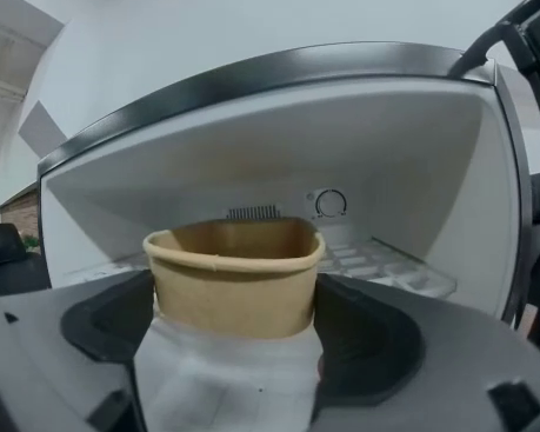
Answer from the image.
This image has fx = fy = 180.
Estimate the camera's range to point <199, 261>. The camera is 7 cm from point <199, 261>.
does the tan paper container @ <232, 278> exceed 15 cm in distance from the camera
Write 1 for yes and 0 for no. 0
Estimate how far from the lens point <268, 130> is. Point <268, 130> sits about 9 cm away.
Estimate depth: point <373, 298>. 6 cm.
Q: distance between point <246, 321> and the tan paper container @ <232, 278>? About 2 cm apart.
